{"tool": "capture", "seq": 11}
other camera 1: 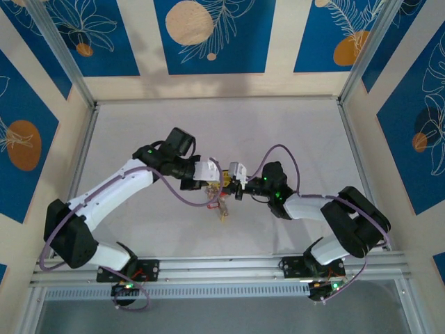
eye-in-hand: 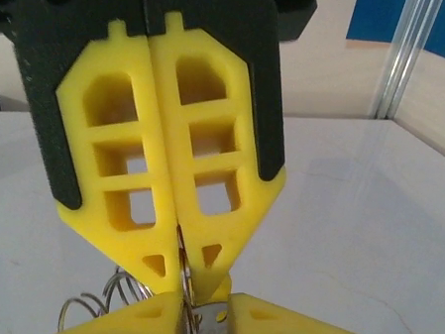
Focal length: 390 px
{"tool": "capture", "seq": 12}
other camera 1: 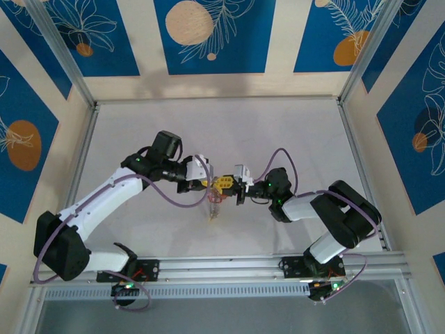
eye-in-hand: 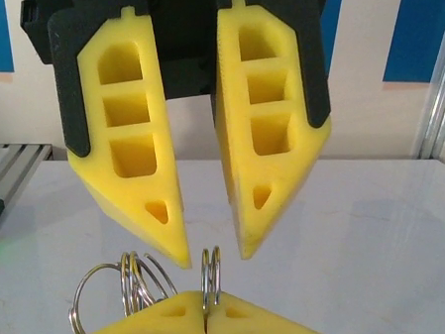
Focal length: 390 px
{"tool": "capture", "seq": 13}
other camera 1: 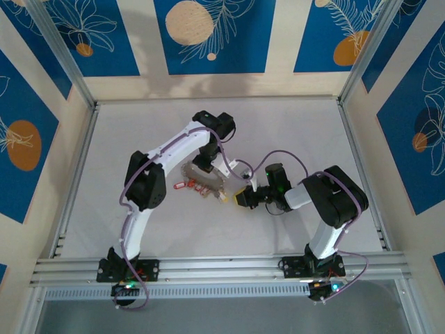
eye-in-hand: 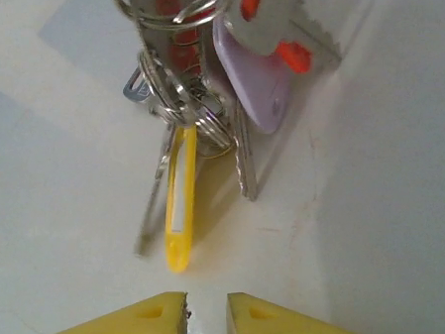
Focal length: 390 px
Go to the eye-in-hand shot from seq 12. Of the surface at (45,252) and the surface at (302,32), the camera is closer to the surface at (302,32).
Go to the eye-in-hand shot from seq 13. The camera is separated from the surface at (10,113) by twenty-five centimetres.
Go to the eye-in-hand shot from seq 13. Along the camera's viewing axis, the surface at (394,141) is ten centimetres out.
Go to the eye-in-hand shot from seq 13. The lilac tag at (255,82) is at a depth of ten centimetres.
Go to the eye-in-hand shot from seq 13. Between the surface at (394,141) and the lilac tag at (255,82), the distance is four centimetres.
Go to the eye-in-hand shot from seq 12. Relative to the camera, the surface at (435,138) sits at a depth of seventy-nine centimetres.
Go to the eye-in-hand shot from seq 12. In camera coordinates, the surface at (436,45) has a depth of seventy-three centimetres.
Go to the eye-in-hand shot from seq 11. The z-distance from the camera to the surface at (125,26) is eight centimetres.
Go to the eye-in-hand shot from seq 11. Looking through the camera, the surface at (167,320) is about seven centimetres away.
